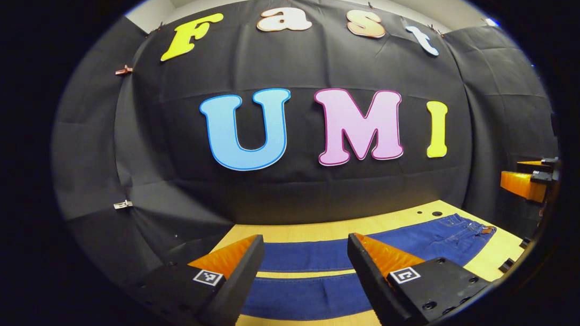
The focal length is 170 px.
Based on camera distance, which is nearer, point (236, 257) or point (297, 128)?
point (236, 257)

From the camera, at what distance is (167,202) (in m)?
0.664

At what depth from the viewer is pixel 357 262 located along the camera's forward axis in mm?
100

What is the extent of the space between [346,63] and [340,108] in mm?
218

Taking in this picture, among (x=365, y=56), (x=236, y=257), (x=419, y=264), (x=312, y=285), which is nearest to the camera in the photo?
(x=419, y=264)

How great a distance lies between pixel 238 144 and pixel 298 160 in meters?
0.233

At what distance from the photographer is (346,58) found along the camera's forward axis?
523 millimetres

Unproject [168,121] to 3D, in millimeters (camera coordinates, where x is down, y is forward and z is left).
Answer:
(-194, 570, 520)

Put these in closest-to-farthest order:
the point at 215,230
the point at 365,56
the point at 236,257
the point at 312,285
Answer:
the point at 236,257 → the point at 312,285 → the point at 365,56 → the point at 215,230

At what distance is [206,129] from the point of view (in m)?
0.585

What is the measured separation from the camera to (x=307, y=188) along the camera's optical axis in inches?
26.25

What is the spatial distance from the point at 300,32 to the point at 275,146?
54.4cm

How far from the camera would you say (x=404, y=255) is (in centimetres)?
8.1

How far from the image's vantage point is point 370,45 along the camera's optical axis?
49.6cm

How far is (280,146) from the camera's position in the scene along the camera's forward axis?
1.976ft

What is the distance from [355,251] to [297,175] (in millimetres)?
533

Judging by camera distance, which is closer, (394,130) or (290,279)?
(290,279)

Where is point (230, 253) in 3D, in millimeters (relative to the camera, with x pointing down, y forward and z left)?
(76, 105, 46)

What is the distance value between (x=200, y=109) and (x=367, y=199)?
804 millimetres

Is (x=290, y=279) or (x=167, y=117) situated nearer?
(x=290, y=279)

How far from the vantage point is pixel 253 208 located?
71.1cm

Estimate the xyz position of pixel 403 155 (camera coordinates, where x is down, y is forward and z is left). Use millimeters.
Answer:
(-36, 622, -492)

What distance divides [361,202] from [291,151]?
40.2 cm
